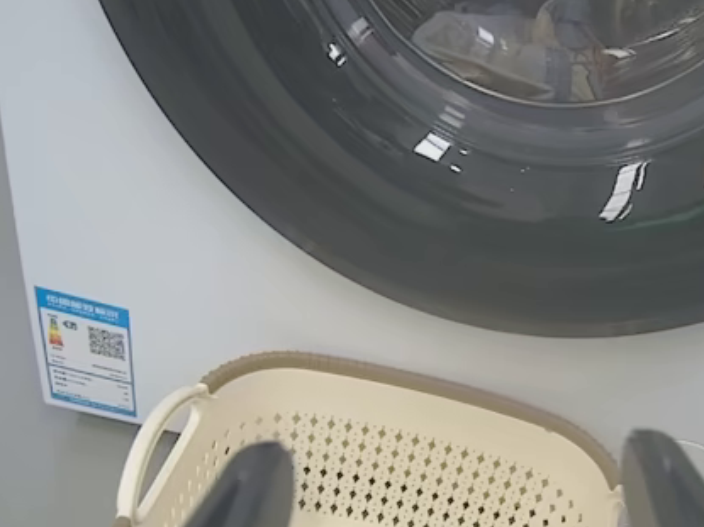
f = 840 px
Which object lies further away from the lens, the spot at (202, 56) or the spot at (672, 414)? Answer: spot at (672, 414)
Which object lies further away from the lens, the spot at (331, 148) or the spot at (16, 268)? Answer: spot at (16, 268)
Which object lies further away from the lens, the spot at (61, 471) or the spot at (190, 251)? Answer: spot at (61, 471)
From the camera's point of view, is the spot at (558, 124) more than 30 cm away? (Y/N) Answer: Y
how far between the spot at (672, 414) and the spot at (202, 56)
Give it in cm. Round it. Answer: 36
